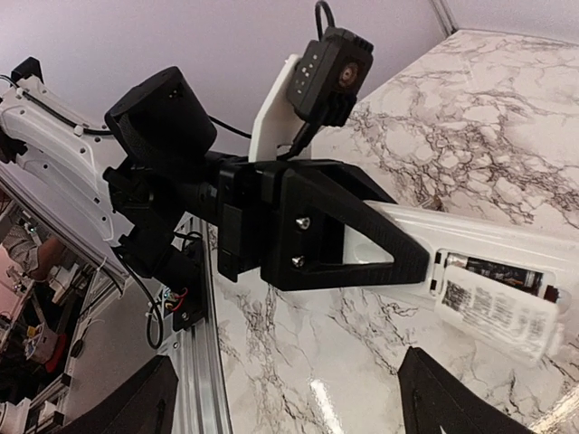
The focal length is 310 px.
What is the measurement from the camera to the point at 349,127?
1.744 ft

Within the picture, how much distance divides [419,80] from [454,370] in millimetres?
486

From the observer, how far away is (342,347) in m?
0.270

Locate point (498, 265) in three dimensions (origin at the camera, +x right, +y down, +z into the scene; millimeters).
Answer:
(90, 21, 108)

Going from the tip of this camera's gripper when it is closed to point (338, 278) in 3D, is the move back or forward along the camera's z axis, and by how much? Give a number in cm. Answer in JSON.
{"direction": "forward", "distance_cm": 6.1}

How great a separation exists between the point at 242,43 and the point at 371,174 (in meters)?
0.361

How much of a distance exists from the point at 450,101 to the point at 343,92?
0.345 m

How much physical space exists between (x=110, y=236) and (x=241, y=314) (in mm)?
210

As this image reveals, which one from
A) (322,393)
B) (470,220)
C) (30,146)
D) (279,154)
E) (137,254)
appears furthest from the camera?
(137,254)

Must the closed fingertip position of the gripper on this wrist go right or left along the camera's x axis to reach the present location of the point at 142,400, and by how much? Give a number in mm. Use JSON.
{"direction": "left", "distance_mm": 40}

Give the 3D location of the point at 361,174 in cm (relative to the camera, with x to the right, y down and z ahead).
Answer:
(4.7, -2.4, 18.3)

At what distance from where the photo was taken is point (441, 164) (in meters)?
0.340

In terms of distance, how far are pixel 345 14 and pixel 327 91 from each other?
1.785 feet

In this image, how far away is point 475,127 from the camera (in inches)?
13.35

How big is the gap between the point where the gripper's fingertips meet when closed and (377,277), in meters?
0.069

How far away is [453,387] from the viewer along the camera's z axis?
0.216 ft

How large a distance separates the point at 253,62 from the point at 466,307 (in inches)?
22.61

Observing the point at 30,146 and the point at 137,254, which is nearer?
the point at 30,146

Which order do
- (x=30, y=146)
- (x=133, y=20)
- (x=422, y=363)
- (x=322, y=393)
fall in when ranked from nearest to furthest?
(x=422, y=363), (x=322, y=393), (x=30, y=146), (x=133, y=20)

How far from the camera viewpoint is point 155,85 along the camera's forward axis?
178 mm

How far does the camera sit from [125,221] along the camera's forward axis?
392mm

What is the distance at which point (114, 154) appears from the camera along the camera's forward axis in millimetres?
257

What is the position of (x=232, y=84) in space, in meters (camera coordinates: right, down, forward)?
(-0.099, -0.255, 0.570)

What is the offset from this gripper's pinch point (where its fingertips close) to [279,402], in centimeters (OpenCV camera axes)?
(-0.6, 13.0, 17.1)

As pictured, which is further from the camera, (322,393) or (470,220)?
(322,393)

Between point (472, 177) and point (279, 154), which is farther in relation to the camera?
point (472, 177)

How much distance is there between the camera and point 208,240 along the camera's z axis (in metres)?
0.571
